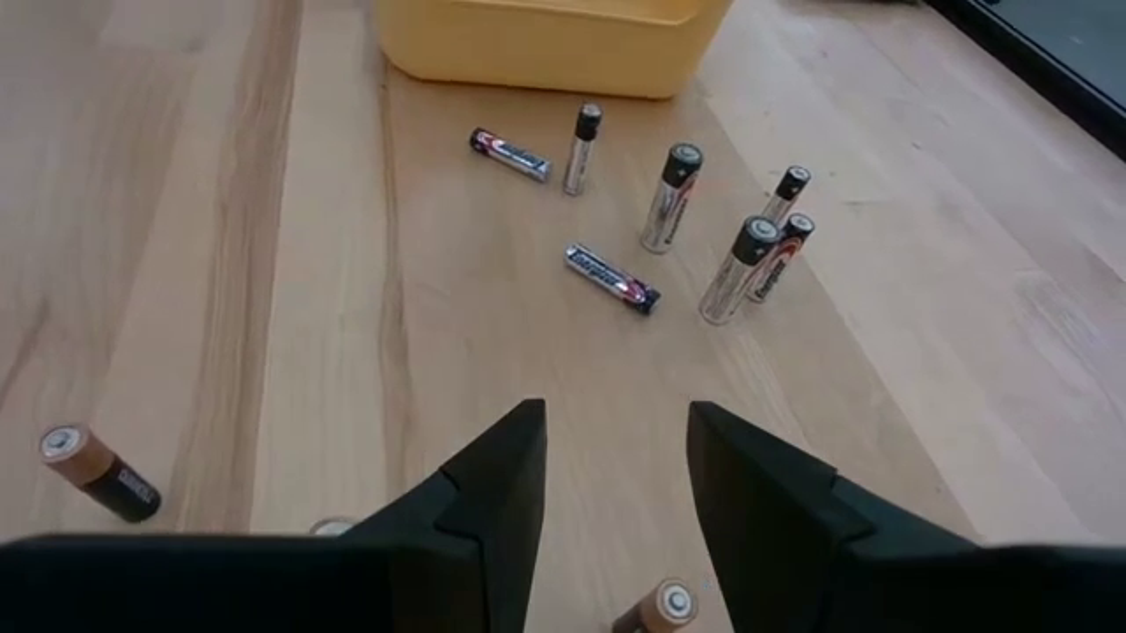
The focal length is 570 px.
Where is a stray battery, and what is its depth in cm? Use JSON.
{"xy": [486, 143], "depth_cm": 27.3}
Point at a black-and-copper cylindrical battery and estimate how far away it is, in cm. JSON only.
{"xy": [80, 458], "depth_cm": 12.8}
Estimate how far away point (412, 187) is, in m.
0.257
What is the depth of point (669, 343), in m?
0.226
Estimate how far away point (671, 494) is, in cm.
18.7
